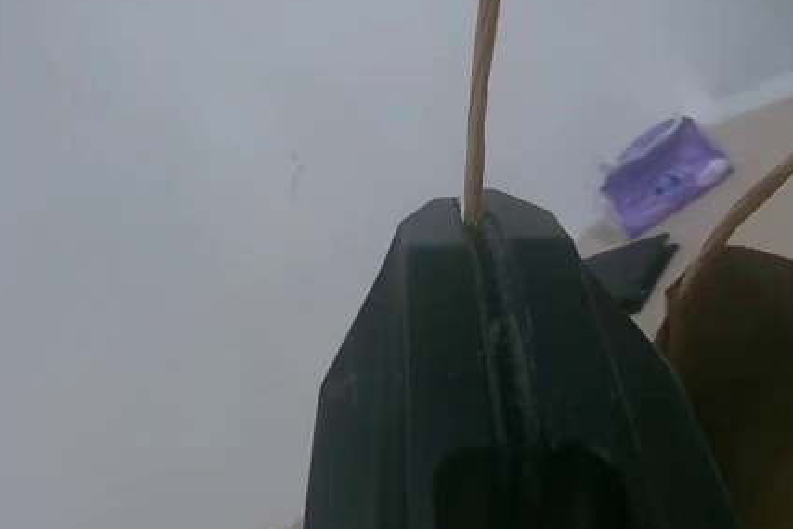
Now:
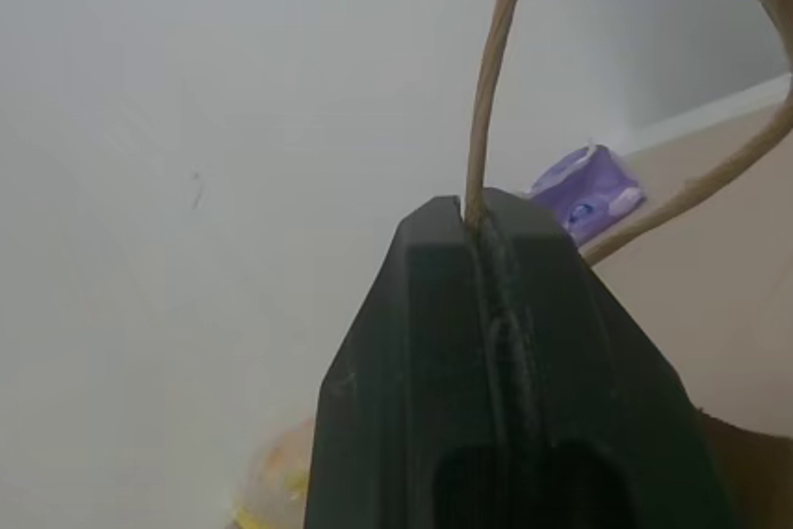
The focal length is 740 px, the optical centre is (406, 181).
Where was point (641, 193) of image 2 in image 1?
[728, 164]
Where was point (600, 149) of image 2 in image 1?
[686, 121]
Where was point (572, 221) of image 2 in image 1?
[658, 193]
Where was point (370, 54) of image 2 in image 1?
[451, 33]
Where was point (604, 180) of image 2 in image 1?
[689, 152]
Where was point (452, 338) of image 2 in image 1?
on the gripper
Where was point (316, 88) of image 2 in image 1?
[401, 68]
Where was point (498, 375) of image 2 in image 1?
on the gripper
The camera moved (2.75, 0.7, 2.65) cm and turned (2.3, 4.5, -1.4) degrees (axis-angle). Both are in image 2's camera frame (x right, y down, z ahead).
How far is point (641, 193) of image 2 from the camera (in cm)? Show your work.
Match in image 1: (728, 164)
Lens distortion: small
Without the rotation = (728, 164) rotated by (-2.3, -4.5, 1.4) degrees = (661, 201)
Disparity in x = 661 - 641 = 20 px
Pixels from centre = 661 - 406 = 255 px
Depth = (focal length · move right - pixels from centre · move ahead) / disparity = (740 · 2.75 - 255 · 2.65) / 20 = (2035 - 675.75) / 20 = 1359.25 / 20 = 68.0 cm
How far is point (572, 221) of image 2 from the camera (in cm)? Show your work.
Match in image 1: (658, 193)
Lens distortion: small
Without the rotation = (658, 193) rotated by (-2.3, -4.5, 1.4) degrees = (594, 227)
Disparity in x = 594 - 572 = 22 px
Pixels from centre = 594 - 406 = 188 px
Depth = (focal length · move right - pixels from centre · move ahead) / disparity = (740 · 2.75 - 188 · 2.65) / 22 = (2035 - 498.2) / 22 = 1536.8 / 22 = 69.9 cm
